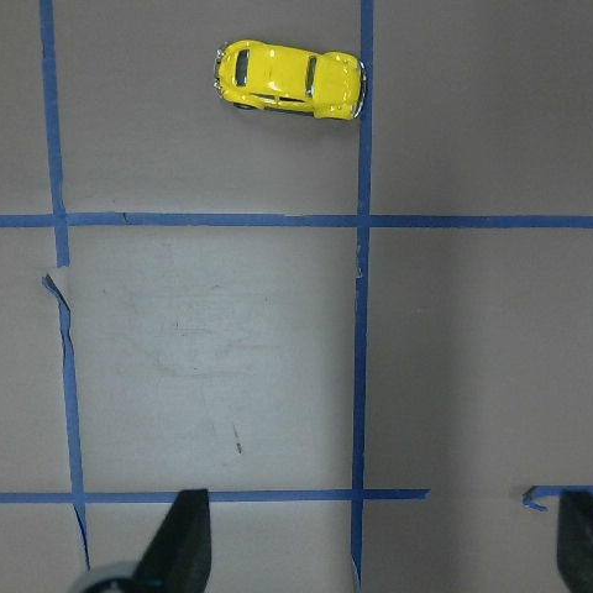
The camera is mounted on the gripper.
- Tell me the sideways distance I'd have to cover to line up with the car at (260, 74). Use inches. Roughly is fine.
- Left by 3 inches.
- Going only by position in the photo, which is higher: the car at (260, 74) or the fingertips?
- The car at (260, 74).
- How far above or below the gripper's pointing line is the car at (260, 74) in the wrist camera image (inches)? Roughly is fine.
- Up by 7 inches.
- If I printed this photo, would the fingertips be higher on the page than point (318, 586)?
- Yes.
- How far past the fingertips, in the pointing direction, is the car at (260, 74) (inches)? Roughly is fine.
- 11 inches.
